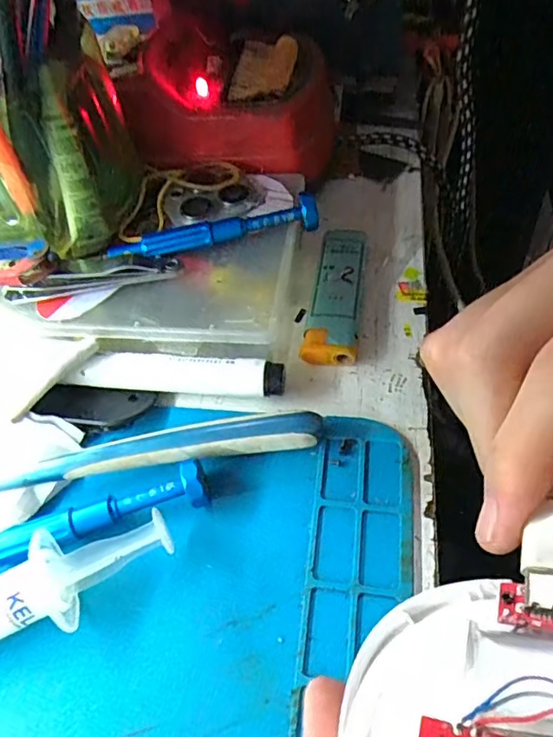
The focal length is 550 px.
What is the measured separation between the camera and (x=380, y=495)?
0.193m

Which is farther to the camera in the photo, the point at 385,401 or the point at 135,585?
the point at 385,401

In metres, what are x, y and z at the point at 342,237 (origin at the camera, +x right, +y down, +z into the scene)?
(0.032, -0.063, 0.264)

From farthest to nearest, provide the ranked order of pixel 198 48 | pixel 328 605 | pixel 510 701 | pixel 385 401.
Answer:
pixel 198 48
pixel 385 401
pixel 328 605
pixel 510 701

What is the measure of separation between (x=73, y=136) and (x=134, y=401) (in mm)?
105

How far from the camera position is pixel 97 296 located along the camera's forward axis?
229 millimetres

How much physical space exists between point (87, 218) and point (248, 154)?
0.087 metres

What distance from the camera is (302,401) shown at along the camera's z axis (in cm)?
22.1

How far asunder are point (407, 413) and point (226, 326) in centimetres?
7.8

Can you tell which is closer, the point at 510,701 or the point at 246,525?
the point at 510,701

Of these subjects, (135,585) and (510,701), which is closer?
(510,701)

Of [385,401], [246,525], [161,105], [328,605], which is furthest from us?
[161,105]

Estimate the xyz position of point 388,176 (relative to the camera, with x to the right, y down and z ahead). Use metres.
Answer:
(0.063, -0.108, 0.308)

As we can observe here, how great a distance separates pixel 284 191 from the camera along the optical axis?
26.0 centimetres

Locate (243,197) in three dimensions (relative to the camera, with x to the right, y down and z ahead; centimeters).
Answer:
(-1.6, -8.0, 25.4)

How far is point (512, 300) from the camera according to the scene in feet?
0.475

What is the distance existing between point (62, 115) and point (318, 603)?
19.5 centimetres

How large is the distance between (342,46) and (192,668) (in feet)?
1.034

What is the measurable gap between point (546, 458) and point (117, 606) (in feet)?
0.459

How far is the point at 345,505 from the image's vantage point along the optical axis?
0.626 ft

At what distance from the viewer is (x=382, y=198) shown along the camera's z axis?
0.298 metres

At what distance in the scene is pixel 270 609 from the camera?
6.84 inches

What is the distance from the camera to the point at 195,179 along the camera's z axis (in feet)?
0.888
